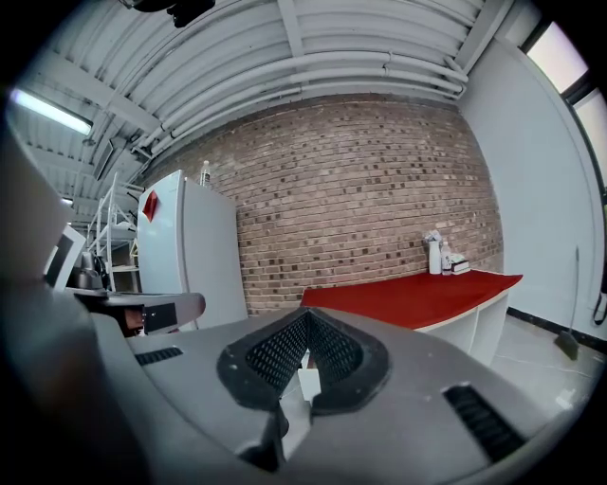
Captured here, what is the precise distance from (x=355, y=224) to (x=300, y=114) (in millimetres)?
1184

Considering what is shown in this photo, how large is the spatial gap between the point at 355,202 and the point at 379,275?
579 millimetres

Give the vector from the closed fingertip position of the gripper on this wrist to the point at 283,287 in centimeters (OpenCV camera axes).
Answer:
(-16.4, 33.8, 98.8)

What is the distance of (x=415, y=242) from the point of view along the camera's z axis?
94.6cm

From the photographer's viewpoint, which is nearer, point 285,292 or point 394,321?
point 394,321

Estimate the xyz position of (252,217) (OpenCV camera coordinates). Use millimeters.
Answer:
(-436, -175, 1159)

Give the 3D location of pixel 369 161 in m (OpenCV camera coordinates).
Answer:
(0.523, -0.622, 1.026)

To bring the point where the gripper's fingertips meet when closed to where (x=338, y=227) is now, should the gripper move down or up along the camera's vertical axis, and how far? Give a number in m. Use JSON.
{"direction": "up", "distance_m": 0.130}

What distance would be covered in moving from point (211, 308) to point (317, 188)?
3.588 feet

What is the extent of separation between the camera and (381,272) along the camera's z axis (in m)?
0.981

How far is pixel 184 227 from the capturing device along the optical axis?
0.611m

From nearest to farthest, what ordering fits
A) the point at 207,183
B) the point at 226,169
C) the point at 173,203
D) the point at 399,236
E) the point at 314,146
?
the point at 173,203, the point at 207,183, the point at 399,236, the point at 314,146, the point at 226,169

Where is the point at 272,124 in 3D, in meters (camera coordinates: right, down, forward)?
(-0.315, -1.119, 1.178)

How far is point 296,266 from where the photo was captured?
1.084 m

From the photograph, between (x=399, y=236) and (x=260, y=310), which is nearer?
(x=399, y=236)

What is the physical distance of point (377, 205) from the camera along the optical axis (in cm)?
100.5

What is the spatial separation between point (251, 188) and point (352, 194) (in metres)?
0.840

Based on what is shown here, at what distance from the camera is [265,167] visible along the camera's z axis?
116.3 cm

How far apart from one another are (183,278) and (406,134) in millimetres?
1941

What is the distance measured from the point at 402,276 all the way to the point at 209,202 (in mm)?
1457

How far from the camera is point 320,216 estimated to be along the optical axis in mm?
1070

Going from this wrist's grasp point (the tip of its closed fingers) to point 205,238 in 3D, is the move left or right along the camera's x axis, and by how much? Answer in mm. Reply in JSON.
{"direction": "left", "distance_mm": 585}

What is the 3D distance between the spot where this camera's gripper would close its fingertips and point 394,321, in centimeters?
53.0

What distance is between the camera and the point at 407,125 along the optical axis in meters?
0.971

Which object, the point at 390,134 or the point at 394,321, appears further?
the point at 390,134

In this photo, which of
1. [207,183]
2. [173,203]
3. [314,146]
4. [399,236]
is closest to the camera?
[173,203]

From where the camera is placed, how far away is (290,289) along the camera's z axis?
1.084 m
